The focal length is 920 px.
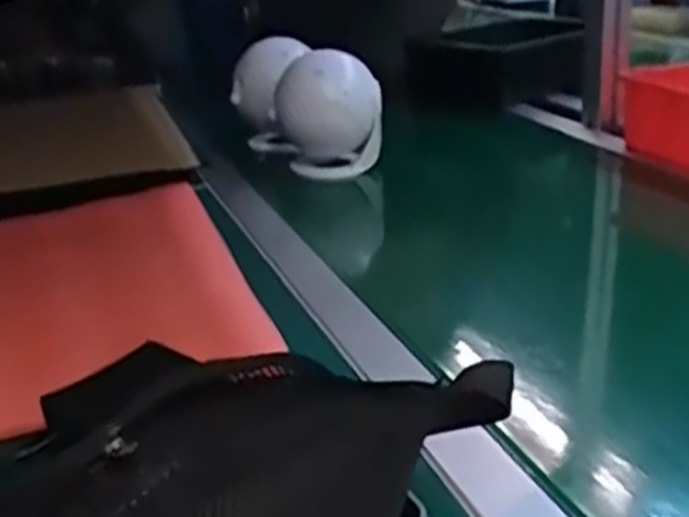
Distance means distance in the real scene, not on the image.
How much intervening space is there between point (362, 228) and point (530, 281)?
0.500 meters

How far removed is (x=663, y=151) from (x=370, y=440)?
0.718 meters

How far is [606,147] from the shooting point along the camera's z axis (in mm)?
1150

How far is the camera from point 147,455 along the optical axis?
0.382m

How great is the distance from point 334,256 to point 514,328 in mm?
535

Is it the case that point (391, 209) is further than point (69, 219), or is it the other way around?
point (391, 209)

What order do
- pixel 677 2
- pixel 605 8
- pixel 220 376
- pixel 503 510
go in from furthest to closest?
pixel 677 2 > pixel 605 8 > pixel 503 510 > pixel 220 376

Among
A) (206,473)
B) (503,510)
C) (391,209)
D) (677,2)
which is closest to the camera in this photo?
(206,473)

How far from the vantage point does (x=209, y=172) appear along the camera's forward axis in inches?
40.14

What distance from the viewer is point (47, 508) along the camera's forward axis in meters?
0.360

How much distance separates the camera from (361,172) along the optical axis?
1059mm

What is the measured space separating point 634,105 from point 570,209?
410mm

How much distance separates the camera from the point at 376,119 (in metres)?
1.051

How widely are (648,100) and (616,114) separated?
102 mm

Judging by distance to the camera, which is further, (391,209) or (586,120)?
(391,209)

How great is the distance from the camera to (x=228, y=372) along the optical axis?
0.422 m

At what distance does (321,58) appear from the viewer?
0.993 m

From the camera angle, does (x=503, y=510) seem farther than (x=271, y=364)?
Yes

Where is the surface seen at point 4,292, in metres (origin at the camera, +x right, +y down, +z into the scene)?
(-0.319, 0.032, 0.865)

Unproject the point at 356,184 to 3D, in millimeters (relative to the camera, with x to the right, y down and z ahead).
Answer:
(14, -83, 1042)

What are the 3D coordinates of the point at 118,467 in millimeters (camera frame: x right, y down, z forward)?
(-92, 85, 374)

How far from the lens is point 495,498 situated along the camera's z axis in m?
0.573

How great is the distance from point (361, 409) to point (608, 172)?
85.0cm
